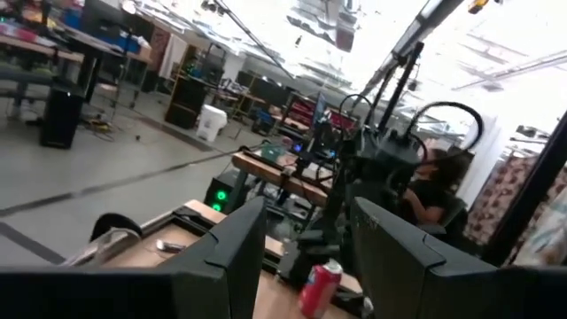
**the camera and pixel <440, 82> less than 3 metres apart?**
no

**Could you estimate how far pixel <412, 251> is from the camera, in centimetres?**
6.5

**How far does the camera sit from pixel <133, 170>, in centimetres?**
303.4

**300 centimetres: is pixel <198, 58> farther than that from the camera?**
yes

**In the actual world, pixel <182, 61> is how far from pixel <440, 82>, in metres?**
4.397

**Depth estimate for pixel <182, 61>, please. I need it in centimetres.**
521.2

